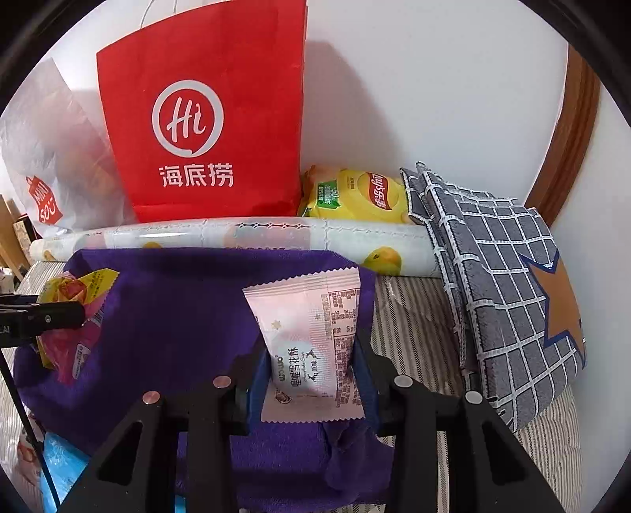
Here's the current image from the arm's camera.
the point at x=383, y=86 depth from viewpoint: 0.236m
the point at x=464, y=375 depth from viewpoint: 0.173m
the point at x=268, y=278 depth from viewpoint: 0.229m
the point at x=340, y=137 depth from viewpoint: 0.298m
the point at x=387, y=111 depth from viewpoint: 0.264m
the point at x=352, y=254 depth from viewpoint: 0.232m
